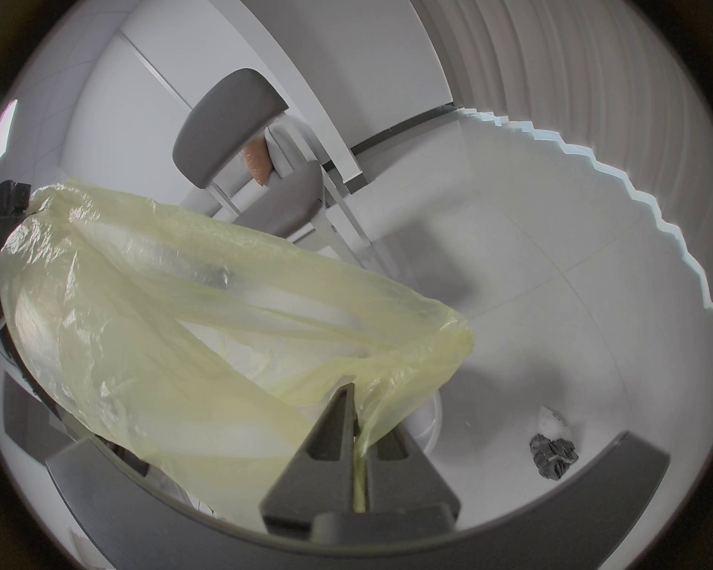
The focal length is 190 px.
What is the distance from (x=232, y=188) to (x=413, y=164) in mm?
1482

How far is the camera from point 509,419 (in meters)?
0.311

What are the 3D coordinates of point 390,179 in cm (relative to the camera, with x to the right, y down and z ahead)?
(20.5, -64.0, 109.1)

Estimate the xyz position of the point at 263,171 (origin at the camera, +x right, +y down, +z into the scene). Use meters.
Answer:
(-0.531, -0.648, 0.955)

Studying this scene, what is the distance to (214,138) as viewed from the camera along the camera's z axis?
403 mm

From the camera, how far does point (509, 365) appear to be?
1.227ft

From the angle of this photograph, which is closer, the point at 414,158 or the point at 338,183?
the point at 414,158

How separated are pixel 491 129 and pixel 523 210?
0.917 m

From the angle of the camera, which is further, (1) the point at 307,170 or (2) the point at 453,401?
(1) the point at 307,170

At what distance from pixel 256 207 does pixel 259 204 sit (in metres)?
0.017

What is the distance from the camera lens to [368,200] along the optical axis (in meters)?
1.073

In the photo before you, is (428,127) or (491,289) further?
(428,127)

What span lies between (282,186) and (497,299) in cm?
66.6

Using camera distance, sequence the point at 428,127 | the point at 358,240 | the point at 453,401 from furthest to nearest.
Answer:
the point at 428,127 > the point at 358,240 > the point at 453,401

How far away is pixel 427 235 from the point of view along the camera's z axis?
2.352 feet

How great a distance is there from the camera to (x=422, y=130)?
1.334 metres

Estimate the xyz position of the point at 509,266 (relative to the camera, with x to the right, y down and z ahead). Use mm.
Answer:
(461, -56, 493)

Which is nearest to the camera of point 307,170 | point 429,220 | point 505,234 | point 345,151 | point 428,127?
point 307,170

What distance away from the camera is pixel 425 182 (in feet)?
2.993

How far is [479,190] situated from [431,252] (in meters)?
0.393

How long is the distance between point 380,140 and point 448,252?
1.532 metres

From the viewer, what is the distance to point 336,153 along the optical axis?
3.403 ft

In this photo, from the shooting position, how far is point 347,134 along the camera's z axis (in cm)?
148.2
